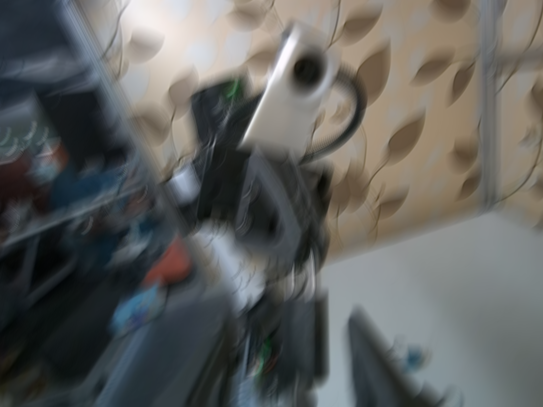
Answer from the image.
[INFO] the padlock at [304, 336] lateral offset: right: 0.006 m
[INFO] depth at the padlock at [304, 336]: 0.094 m
